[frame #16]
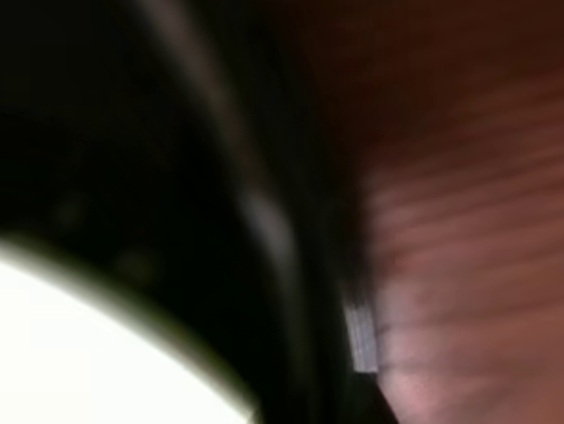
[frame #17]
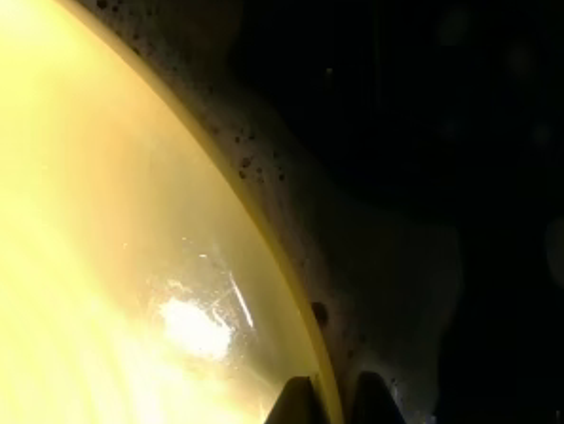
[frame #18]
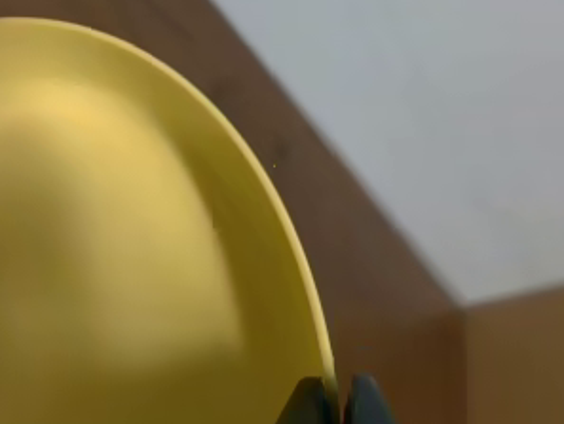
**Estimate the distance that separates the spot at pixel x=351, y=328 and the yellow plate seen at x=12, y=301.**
19.9 in

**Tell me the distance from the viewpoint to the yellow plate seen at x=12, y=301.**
5.8 in

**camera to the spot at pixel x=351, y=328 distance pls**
24.6 in

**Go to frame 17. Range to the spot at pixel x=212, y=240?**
4.0 in

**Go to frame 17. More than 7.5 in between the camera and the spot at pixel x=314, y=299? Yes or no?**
no

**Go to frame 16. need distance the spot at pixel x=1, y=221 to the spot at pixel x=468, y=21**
4.1 in

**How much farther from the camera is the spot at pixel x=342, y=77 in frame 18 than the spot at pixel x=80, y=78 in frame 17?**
21.1 in

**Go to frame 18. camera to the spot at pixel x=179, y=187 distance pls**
5.4 in

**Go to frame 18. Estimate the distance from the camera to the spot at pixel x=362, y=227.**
28.2 in

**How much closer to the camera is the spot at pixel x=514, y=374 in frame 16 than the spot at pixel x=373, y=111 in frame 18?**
20.7 in

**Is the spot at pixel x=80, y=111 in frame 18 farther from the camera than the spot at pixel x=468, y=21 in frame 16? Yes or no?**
yes

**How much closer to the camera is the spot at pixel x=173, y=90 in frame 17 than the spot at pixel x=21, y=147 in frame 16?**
1.2 in

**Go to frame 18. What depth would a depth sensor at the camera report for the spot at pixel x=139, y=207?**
5.5 in

